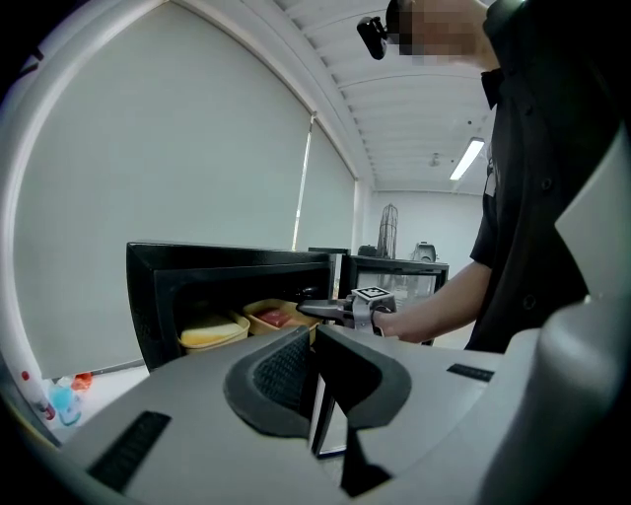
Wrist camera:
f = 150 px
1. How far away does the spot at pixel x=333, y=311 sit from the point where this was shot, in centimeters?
About 25.3 centimeters.
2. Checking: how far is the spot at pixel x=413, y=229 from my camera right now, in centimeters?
Maybe 301.6 centimeters.
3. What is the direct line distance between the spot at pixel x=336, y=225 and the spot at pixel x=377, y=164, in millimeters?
Roughly 1746 millimeters.
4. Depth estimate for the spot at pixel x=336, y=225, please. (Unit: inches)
Around 85.4 inches.
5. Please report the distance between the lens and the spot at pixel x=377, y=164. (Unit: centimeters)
It's roughly 260.5 centimeters from the lens.
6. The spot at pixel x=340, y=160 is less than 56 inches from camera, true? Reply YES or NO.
NO.
